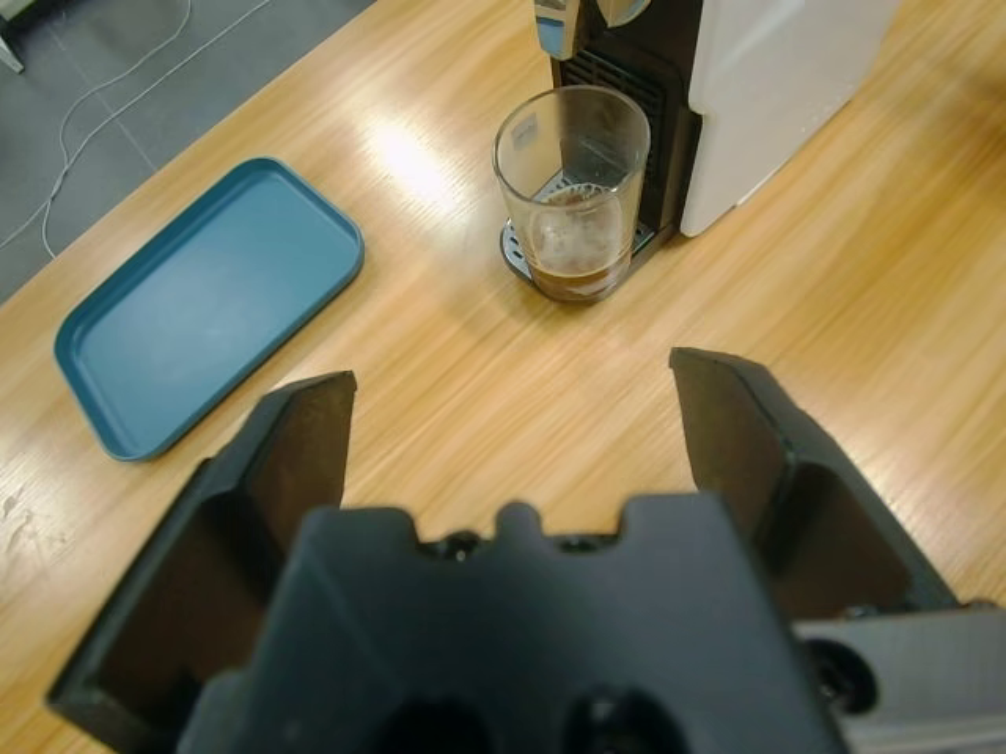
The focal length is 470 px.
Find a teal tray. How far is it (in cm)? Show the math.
Location: (195, 322)
Edge pixels: (85, 412), (320, 197)
Size in pixels = sqrt((320 - 85)^2 + (412 - 197)^2) = 319 px
True size ≈ 24.2 cm
Distance = focal length * true size / size in pixels = 470 * 24.2 / 319 = 35.7 cm
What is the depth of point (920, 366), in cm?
25.7
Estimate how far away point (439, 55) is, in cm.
41.0
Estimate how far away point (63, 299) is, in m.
0.40
